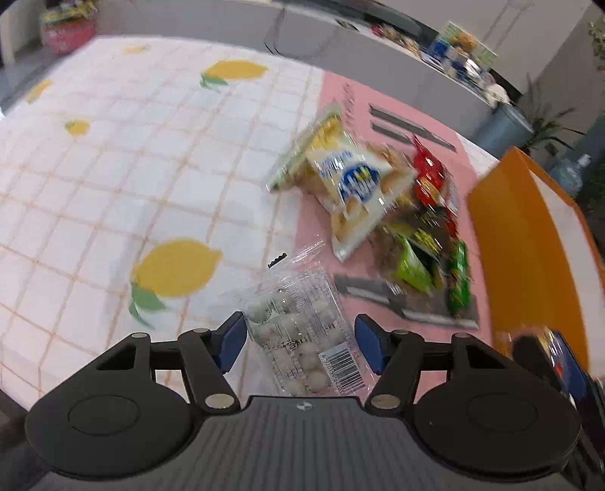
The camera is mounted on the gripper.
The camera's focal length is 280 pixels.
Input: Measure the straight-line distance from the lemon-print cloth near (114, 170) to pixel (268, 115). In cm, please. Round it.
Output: ~19 centimeters
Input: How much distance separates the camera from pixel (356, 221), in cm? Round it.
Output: Looks like 23 centimeters.
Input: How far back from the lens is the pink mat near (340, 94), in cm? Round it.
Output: Somewhere near 40 centimeters.
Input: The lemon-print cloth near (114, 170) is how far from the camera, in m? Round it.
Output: Depth: 0.22 meters.
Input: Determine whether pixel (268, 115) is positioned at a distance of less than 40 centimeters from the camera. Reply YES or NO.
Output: YES.
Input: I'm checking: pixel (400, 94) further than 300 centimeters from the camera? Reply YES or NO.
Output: NO.
